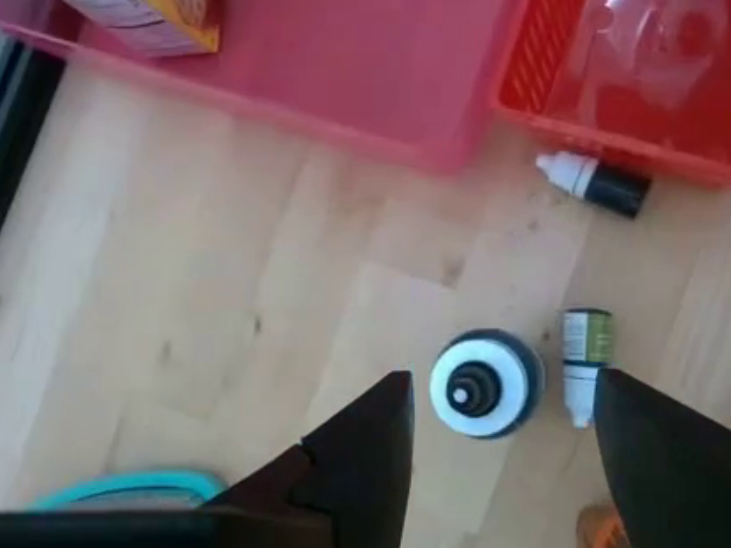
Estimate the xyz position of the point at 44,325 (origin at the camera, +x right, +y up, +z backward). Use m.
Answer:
(-0.171, -0.028, -0.332)

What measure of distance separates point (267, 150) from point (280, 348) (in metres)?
0.100

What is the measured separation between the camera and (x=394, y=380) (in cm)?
10.1

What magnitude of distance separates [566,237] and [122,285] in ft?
0.752

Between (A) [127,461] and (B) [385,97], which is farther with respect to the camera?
(A) [127,461]

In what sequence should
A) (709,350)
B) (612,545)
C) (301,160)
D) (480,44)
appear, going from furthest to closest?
(301,160) → (480,44) → (709,350) → (612,545)

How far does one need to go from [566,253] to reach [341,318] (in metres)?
0.109

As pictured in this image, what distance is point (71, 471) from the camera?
1.032ft

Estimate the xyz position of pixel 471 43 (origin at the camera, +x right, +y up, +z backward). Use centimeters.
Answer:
(5.1, 11.1, -27.0)

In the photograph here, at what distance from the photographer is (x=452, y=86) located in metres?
0.271

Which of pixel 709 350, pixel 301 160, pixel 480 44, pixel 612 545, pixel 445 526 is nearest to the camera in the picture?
pixel 612 545

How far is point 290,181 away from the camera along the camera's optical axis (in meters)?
0.293

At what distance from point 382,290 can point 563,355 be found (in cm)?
8.8

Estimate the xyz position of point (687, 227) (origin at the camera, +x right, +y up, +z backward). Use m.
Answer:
(0.138, 0.020, -0.228)

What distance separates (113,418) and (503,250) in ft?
0.712

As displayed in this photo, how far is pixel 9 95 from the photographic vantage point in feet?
1.111

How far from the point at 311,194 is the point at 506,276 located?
10.5 cm

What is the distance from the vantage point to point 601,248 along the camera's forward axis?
0.784 feet

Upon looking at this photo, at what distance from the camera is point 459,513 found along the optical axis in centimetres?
24.6

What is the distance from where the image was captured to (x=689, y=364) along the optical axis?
0.221m

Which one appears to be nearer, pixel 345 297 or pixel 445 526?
pixel 445 526

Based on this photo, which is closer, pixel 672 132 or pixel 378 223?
pixel 672 132

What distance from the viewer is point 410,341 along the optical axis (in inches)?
10.34
